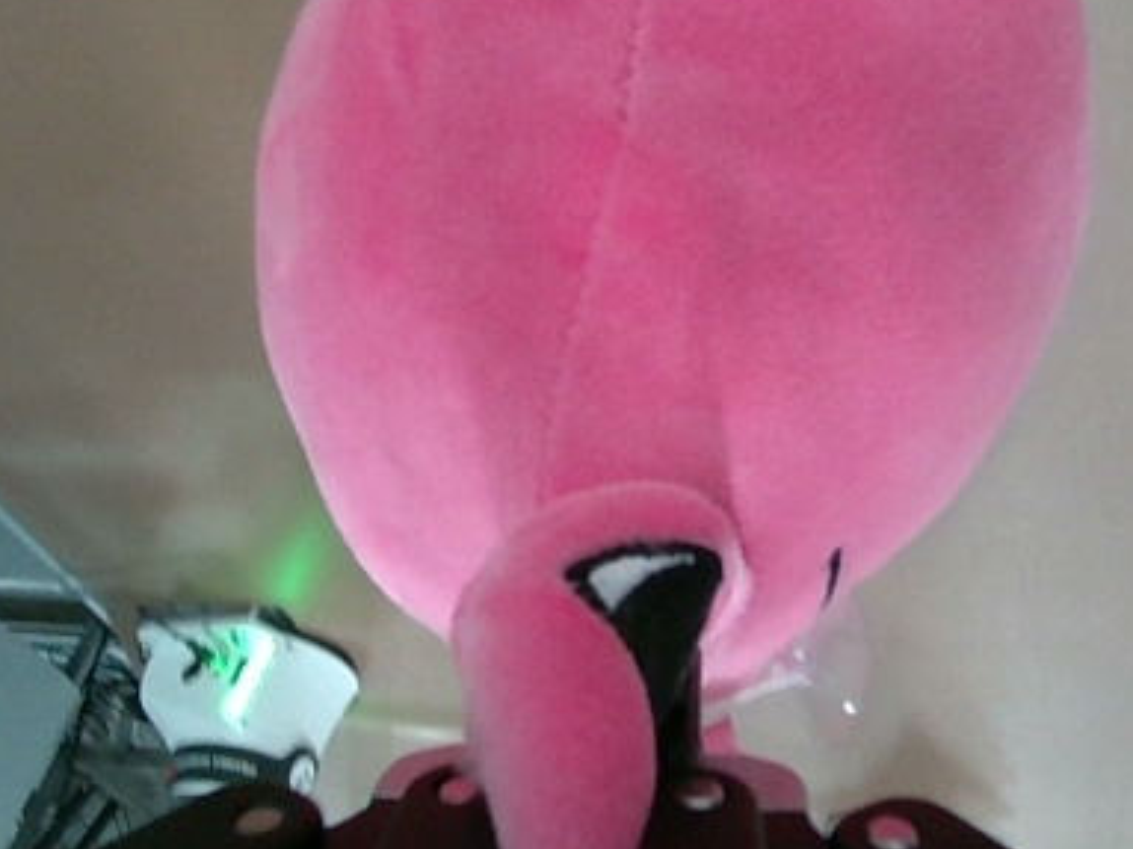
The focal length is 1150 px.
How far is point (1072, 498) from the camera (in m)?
0.756
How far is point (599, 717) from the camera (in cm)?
11.7
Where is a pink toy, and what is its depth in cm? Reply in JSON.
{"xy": [678, 184], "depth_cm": 15.0}
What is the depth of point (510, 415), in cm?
14.8
